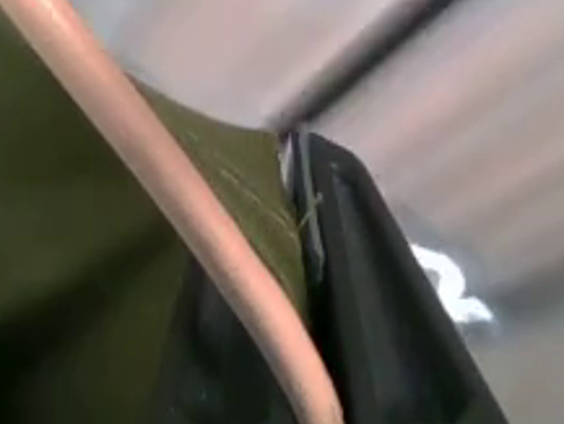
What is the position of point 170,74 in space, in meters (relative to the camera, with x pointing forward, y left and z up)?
(1.436, 0.195, 0.239)

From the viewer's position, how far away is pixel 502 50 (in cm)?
131.9

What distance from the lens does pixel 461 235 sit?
1.752 metres

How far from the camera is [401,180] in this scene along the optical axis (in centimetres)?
158.8

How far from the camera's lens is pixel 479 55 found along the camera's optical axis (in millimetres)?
1330

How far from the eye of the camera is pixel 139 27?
53.19 inches

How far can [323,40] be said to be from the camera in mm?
1369

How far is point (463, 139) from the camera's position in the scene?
1484 mm

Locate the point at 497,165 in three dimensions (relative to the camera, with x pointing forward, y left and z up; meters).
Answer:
(1.551, -0.385, 0.087)

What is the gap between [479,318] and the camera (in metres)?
1.861

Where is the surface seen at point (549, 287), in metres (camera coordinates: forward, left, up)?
(1.769, -0.541, -0.152)

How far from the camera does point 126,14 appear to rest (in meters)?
1.317
